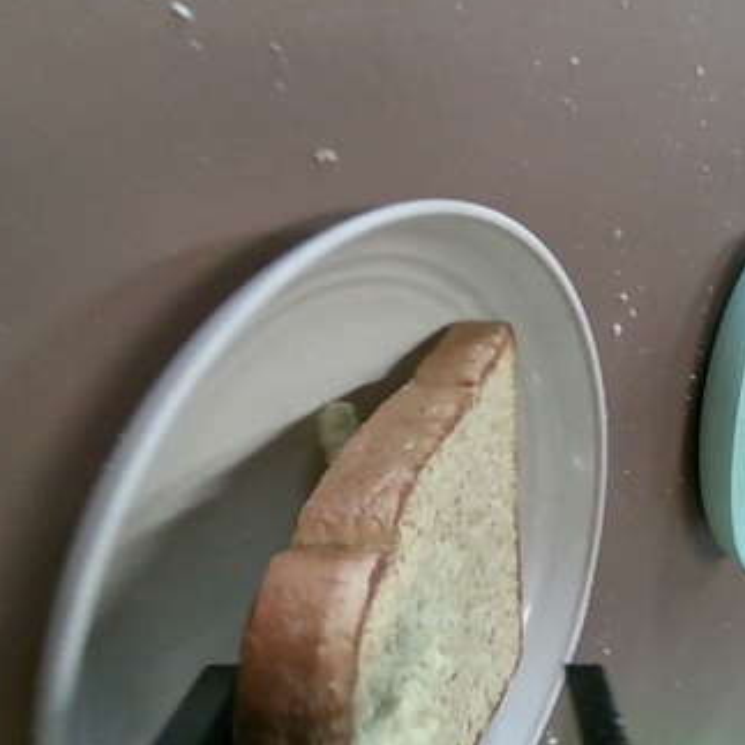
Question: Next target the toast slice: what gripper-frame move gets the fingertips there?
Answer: 0.4 cm left, 1.3 cm up, 0.9 cm back

